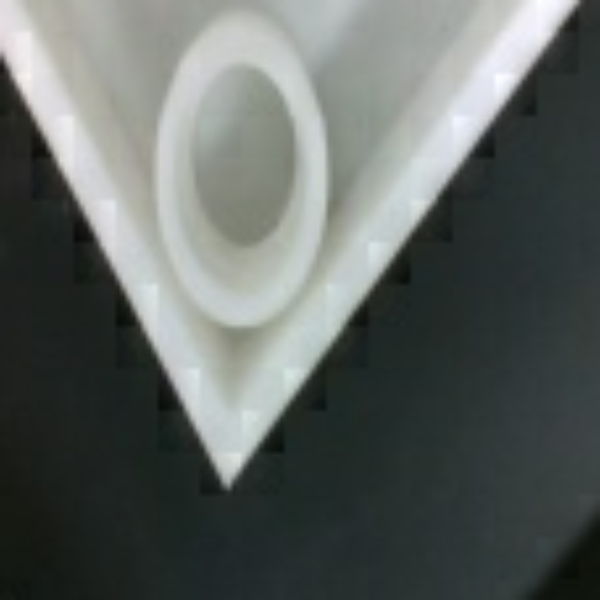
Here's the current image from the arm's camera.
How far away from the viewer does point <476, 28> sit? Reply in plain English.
From the look of it, point <476, 28> is 17.6 centimetres from the camera.
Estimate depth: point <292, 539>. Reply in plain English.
The range from the camera to point <292, 539> is 19.8 centimetres.
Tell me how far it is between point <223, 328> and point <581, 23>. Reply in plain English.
Point <223, 328> and point <581, 23> sit about 8.7 centimetres from each other.
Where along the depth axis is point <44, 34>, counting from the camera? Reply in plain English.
The camera's distance to point <44, 34> comes out to 15.9 centimetres.
